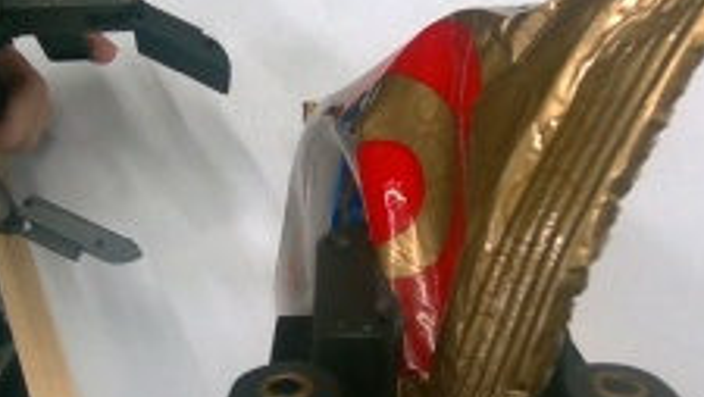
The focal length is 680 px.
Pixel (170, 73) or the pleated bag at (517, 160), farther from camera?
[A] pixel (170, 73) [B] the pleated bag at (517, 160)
A

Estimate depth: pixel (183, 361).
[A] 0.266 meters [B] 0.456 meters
A

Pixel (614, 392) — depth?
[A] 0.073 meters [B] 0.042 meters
A

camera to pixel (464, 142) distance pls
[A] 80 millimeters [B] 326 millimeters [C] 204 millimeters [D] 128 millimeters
A

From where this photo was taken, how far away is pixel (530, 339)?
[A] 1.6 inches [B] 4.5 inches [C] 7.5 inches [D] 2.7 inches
D

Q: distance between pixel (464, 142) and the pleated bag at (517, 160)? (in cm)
1.1 centimeters

